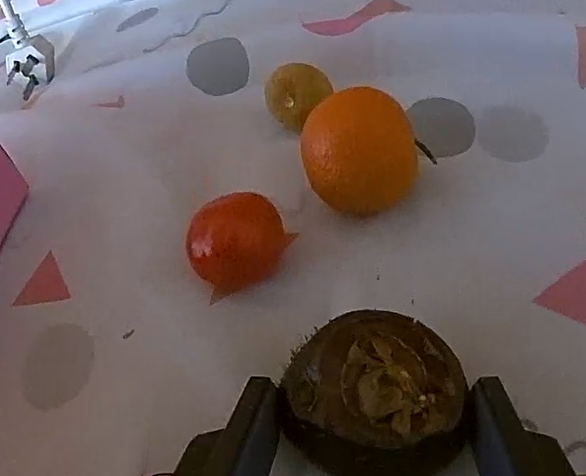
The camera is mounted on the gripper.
* **the red fruit near column 236, row 239 distance from viewpoint:** 14.5 cm
* **lens-to-small yellow-brown fruit near column 298, row 95 distance:** 18.6 cm
* **the spot at column 322, row 286 depth estimate:** 15.0 cm
* **the red fruit near column 236, row 239 ↔ the small yellow-brown fruit near column 298, row 95 distance:** 6.9 cm
* **depth of the dark brown fruit near column 376, row 409:** 10.3 cm
* **the dark brown fruit near column 376, row 409 / the orange fruit near column 359, row 150 distance:** 7.5 cm
* **closer: the spot at column 382, row 329 or the spot at column 64, row 429:** the spot at column 382, row 329
